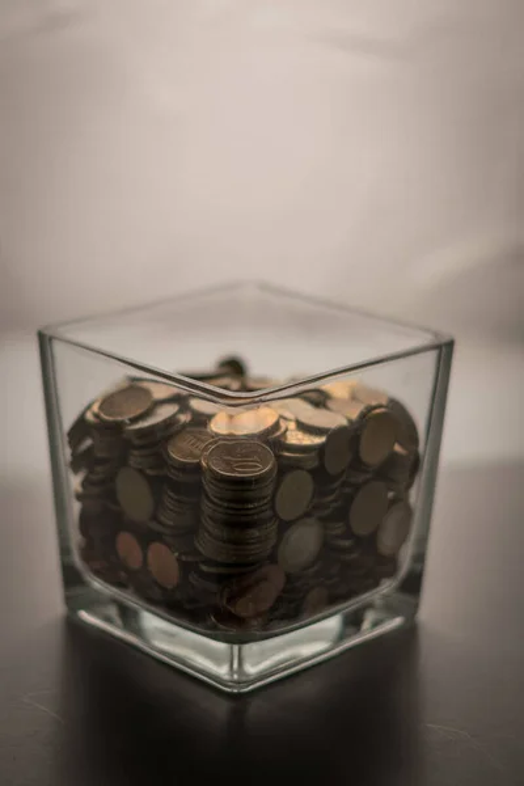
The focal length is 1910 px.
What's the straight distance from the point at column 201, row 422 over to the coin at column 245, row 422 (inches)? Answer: About 0.6 in.
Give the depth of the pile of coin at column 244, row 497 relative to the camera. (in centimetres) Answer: Around 53.8 cm.
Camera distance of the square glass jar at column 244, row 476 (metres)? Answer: 0.536 m.
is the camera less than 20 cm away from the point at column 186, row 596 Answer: no
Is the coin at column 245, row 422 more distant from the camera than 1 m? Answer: no
